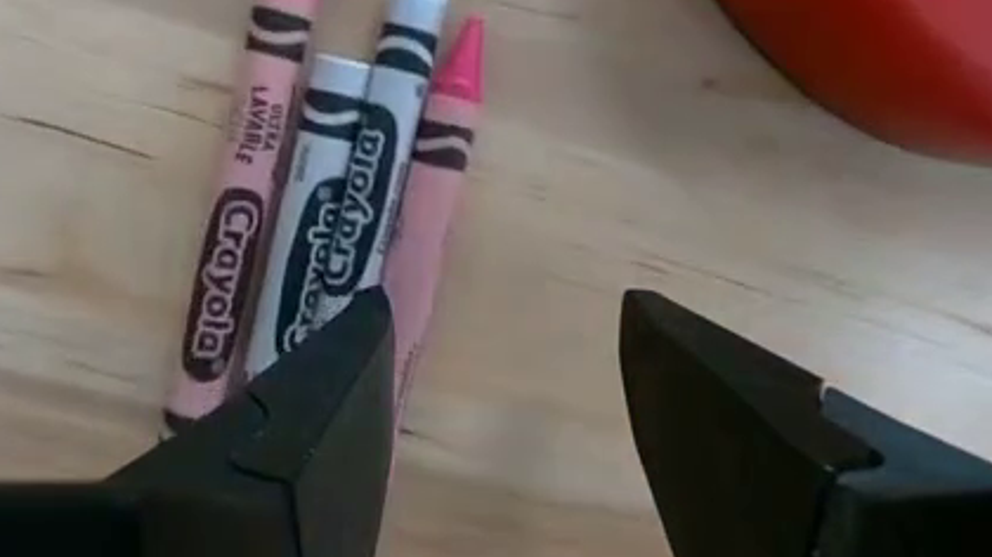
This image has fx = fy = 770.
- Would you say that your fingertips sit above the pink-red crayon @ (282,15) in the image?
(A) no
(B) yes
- A
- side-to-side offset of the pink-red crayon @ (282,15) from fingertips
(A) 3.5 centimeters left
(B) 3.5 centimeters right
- A
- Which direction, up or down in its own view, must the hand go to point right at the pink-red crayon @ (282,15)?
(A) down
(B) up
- B
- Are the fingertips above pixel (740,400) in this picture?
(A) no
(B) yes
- B
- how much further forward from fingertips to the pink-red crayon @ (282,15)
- 1.8 centimeters
